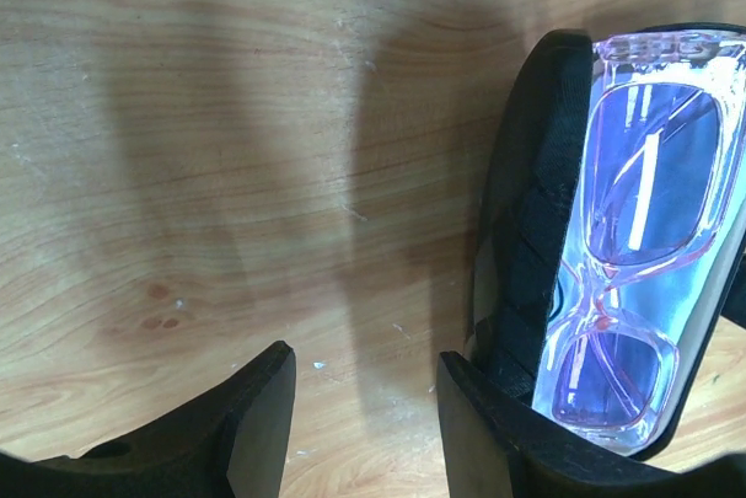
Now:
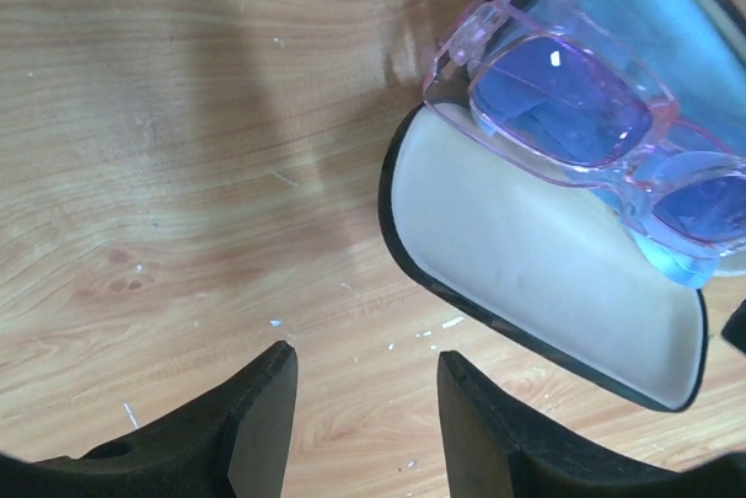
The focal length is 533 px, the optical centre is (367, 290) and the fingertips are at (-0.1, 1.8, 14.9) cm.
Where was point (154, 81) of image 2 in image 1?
[229, 97]
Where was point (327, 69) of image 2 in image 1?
[414, 98]
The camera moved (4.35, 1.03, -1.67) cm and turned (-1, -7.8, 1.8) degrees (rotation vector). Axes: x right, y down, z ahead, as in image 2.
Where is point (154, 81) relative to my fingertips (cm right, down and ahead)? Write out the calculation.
In image 1: (229, 97)
Lens distortion: small
With the camera's turn undone = (229, 97) rotated by (1, 7.8, -1.8) degrees = (298, 95)
Disparity in x = 298 - 154 = 144 px
Pixels from centre = 298 - 367 = -69 px
Depth = (focal length × move right - pixels from centre × move ahead) / disparity = (533 × 4.35 - (-69) × (-1.67)) / 144 = (2318.55 - 115.23) / 144 = 2203.32 / 144 = 15.3 cm
Right of the camera = (x - centre x) × depth / focal length = (154 - 367) × 15.3 / 533 = -6.1 cm
Down from the camera = (y - centre y) × depth / focal length = (81 - 290) × 15.3 / 533 = -6.0 cm
From the fingertips = (right, down, depth) - fingertips = (-6.1, -6.0, 15.3) - (-0.1, 1.8, 14.9) = (-6.0, -7.8, 0.4) cm
Between the fingers? no
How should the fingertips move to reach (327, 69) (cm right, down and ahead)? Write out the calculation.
In image 1: (414, 98)
Lens distortion: small
With the camera's turn undone = (414, 98) rotated by (1, 7.8, -1.8) degrees = (483, 81)
Disparity in x = 483 - 327 = 156 px
Pixels from centre = 483 - 367 = 116 px
Depth = (focal length × move right - pixels from centre × move ahead) / disparity = (533 × 4.35 - 116 × (-1.67)) / 156 = (2318.55 - (-193.72)) / 156 = 2512.27 / 156 = 16.1 cm
Right of the camera = (x - centre x) × depth / focal length = (327 - 367) × 16.1 / 533 = -1.2 cm
Down from the camera = (y - centre y) × depth / focal length = (69 - 290) × 16.1 / 533 = -6.7 cm
From the fingertips = (right, down, depth) - fingertips = (-1.2, -6.7, 16.1) - (-0.1, 1.8, 14.9) = (-1.1, -8.5, 1.2) cm
Between the fingers? no
